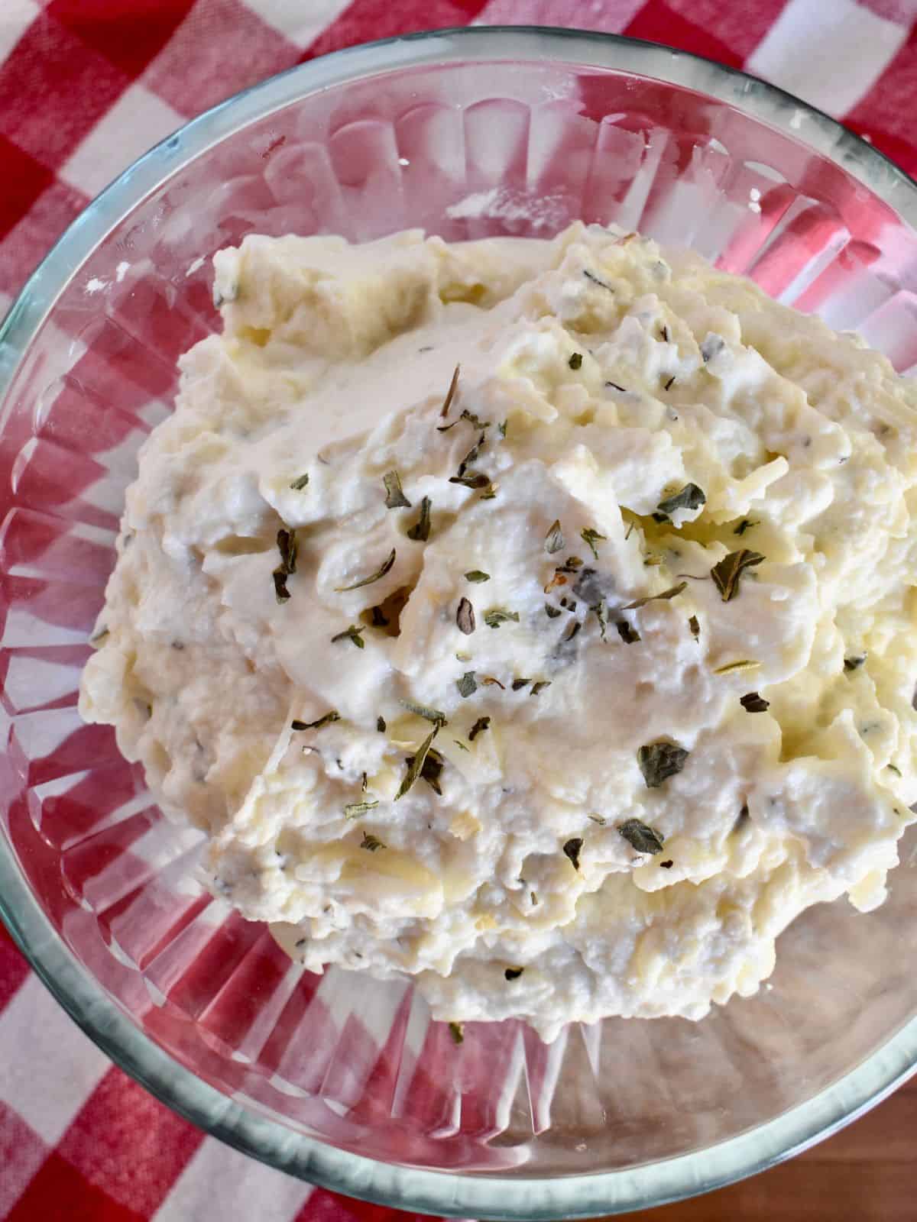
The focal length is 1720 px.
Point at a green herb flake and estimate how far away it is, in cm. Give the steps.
Location: (416, 764)
Opposite edges: (396, 800), (437, 725)
Apparent size = √((437 − 396)² + (800 − 725)²) = 85 px
Actual size ≈ 1.1 cm
Distance from the camera = focal length × actual size ÷ apparent size = 1720 × 1.1 ÷ 85 = 22.3 cm
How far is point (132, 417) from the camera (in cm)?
27.3
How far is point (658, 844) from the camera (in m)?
0.22
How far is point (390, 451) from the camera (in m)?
0.22
